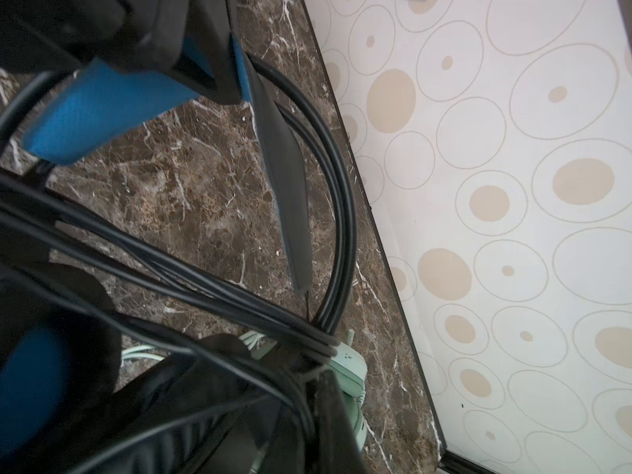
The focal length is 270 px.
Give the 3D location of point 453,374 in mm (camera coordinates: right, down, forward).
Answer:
(298, 279, 584)

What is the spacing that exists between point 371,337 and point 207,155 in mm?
420

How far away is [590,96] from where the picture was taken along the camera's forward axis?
328 millimetres

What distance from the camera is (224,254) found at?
370mm

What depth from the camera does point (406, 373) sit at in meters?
0.567

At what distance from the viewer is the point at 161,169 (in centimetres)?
33.5

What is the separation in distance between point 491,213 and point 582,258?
125 millimetres

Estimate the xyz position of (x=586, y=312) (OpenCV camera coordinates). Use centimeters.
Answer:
(39.2, 10.2, 39.2)

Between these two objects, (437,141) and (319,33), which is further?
(319,33)

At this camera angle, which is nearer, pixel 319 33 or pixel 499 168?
pixel 499 168

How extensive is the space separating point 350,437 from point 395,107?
54.2 centimetres

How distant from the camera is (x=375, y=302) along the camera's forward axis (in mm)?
540

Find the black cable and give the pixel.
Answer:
(344, 213)

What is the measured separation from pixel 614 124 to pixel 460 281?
11.65 inches

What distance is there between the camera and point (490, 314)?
0.493m

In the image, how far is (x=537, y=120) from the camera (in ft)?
1.211

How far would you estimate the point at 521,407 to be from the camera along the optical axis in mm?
499

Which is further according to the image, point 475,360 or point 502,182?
point 475,360
